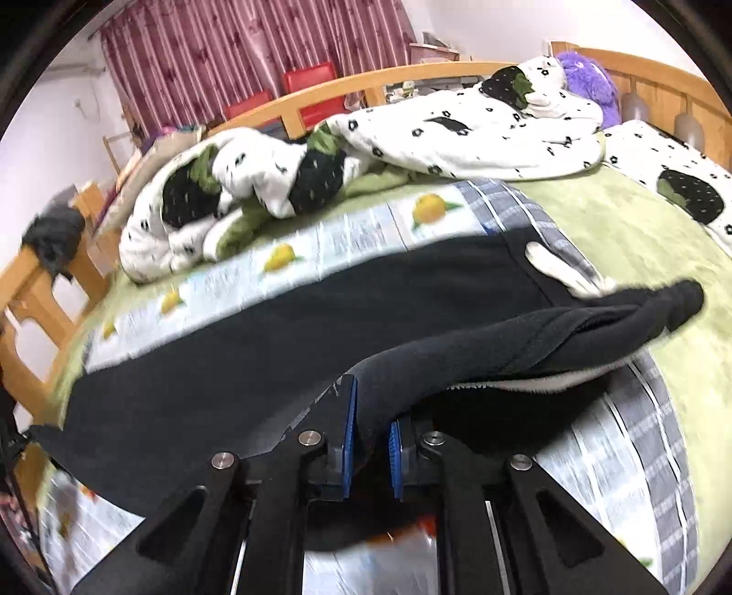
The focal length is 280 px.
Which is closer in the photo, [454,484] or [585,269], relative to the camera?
[454,484]

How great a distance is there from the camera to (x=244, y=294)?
1.283 ft

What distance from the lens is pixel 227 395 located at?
0.269 meters

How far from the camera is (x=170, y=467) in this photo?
208 mm

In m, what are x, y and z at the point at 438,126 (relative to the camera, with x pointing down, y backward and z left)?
(-0.380, -0.474, -0.137)

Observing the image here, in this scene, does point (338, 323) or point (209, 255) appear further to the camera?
point (209, 255)

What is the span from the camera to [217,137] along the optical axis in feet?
1.360

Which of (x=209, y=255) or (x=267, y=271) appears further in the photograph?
(x=209, y=255)

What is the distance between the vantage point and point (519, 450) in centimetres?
16.2

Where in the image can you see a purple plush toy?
(587,79)

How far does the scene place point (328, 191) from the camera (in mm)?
493

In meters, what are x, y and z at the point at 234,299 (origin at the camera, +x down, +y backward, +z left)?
(-0.020, -0.392, 0.207)

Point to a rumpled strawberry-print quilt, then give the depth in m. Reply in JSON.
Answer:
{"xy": [366, 151], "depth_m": 0.501}

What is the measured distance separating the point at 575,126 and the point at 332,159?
2.129 feet

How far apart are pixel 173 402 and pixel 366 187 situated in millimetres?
502

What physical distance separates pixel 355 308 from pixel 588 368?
0.232 meters

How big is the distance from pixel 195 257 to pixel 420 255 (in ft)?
1.550

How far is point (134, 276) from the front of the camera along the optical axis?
0.549 metres

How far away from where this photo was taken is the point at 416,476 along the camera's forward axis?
0.220 feet
